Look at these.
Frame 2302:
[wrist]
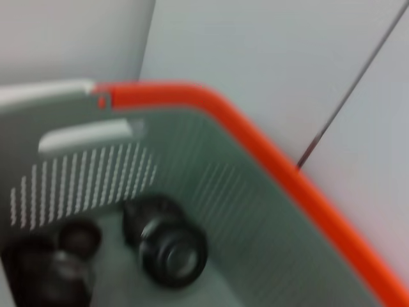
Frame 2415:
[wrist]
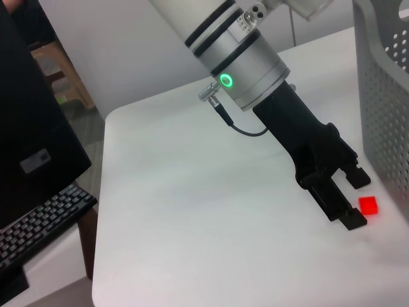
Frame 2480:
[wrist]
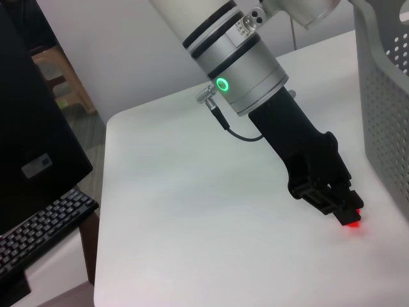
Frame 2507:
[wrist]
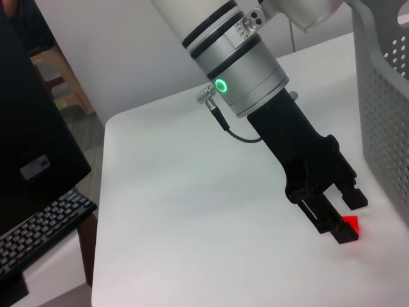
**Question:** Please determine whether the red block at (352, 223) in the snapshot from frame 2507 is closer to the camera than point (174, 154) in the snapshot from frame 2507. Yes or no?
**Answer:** Yes

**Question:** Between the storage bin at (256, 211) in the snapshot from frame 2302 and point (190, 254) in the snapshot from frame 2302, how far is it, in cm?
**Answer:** 8.8

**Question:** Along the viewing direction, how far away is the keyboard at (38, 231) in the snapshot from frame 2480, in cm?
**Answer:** 79.0

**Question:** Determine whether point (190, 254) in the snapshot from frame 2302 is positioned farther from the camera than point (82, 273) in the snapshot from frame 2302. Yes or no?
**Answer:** Yes

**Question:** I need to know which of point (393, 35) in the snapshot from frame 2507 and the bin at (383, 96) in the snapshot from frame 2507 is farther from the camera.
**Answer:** point (393, 35) in the snapshot from frame 2507

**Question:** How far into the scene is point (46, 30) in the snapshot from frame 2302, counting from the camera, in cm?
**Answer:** 60.9

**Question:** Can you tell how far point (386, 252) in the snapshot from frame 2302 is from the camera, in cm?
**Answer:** 35.9

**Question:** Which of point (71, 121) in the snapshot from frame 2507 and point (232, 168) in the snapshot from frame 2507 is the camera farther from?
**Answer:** point (71, 121) in the snapshot from frame 2507

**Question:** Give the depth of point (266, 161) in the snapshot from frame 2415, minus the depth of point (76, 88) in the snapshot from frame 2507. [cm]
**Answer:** -175.9

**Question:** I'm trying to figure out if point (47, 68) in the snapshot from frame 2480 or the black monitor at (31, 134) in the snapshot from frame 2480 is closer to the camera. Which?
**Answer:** black monitor at (31, 134) in the snapshot from frame 2480

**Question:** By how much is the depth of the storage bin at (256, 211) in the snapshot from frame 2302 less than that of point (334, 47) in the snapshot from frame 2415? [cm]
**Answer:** 22.4

